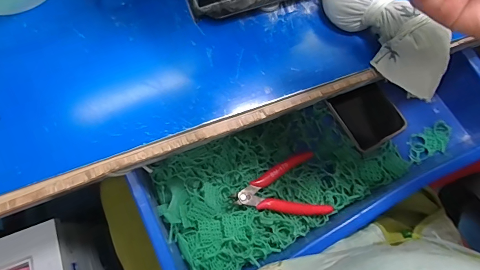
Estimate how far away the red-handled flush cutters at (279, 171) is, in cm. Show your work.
Endpoints: (237, 204), (328, 205)
True span ~ 11.2 cm
Span in pixels = sqrt((328 - 237)**2 + (205 - 204)**2) = 91 px
Focal length ~ 320 px
Depth = focal length * true span / span in pixels = 320 * 11.2 / 91 = 39.4 cm
